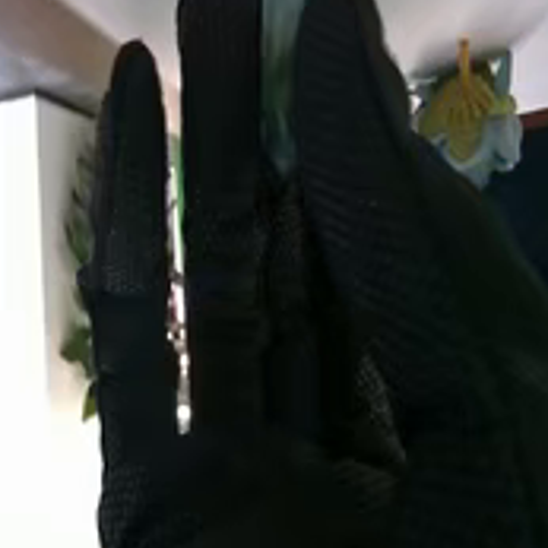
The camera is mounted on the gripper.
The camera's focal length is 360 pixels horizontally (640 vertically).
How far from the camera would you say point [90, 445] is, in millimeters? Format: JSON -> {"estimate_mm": 2468}
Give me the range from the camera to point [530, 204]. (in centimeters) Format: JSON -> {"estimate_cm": 55.3}
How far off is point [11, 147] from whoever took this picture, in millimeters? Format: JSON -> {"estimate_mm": 2134}
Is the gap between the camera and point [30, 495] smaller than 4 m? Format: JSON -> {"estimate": true}
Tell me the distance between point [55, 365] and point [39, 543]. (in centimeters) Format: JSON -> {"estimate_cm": 64.1}
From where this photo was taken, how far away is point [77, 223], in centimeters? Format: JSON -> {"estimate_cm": 236.5}
